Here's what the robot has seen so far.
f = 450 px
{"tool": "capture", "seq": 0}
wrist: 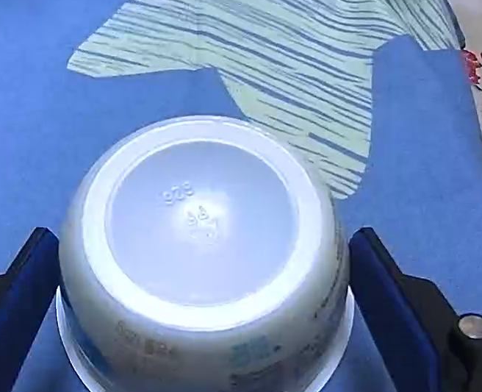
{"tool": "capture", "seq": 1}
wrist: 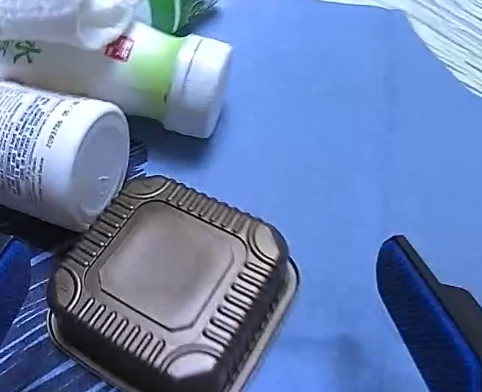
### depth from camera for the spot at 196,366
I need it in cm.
11.7

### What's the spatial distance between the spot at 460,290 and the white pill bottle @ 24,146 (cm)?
13.5

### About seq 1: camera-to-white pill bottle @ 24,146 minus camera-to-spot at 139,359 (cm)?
2.0

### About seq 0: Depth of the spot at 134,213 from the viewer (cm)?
9.6

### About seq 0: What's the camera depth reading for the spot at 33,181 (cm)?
16.1

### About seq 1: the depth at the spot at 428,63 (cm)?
22.9

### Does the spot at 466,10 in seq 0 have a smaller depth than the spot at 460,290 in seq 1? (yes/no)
no

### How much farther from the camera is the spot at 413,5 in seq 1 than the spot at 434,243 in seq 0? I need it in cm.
10.4

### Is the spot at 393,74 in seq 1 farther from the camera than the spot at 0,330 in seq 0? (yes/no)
yes

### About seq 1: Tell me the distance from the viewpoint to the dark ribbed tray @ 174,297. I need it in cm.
12.7

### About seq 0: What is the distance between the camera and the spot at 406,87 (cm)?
18.6

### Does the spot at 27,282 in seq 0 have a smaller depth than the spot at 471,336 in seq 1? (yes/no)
no

